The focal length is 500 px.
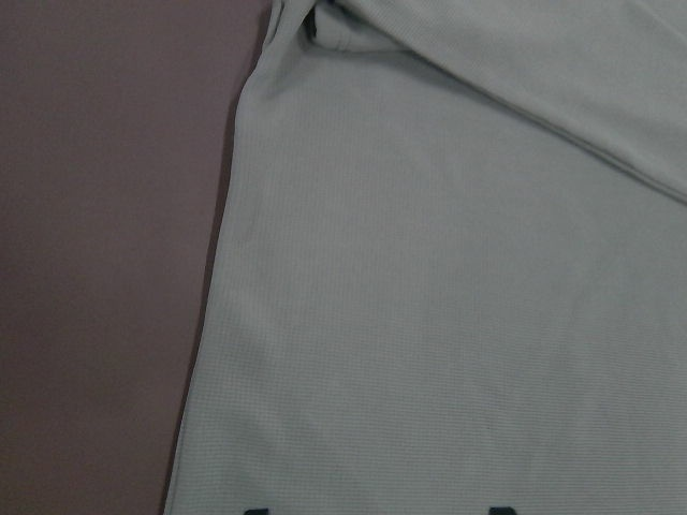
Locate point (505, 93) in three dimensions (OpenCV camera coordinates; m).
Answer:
(0.104, -0.107, 0.322)

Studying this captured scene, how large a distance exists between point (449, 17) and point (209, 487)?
0.992 ft

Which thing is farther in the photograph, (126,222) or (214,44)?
(214,44)

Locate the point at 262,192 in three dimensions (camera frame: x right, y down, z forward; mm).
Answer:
(-43, -36, 262)

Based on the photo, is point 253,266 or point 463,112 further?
point 463,112

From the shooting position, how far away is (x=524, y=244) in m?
0.305

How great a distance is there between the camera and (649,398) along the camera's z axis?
312 millimetres

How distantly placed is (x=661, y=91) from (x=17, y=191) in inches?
16.44

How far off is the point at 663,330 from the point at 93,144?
35.6 cm

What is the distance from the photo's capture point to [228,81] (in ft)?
0.882

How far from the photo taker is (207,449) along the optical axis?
232 mm

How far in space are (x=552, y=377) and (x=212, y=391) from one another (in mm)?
194

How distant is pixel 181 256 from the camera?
0.245 m

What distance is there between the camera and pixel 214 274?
248 mm

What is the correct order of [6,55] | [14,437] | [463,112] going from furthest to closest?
1. [463,112]
2. [6,55]
3. [14,437]

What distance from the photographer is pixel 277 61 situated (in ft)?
0.910

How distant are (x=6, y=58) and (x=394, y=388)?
0.826 feet

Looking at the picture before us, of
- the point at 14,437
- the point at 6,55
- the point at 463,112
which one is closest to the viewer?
the point at 14,437

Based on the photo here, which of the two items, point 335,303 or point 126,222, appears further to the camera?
point 335,303

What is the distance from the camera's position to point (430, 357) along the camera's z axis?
273mm

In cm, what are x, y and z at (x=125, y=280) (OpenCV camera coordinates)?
(-10.3, 0.9, 23.5)

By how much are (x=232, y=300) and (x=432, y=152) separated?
0.478ft

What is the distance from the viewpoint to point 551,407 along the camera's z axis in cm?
28.9
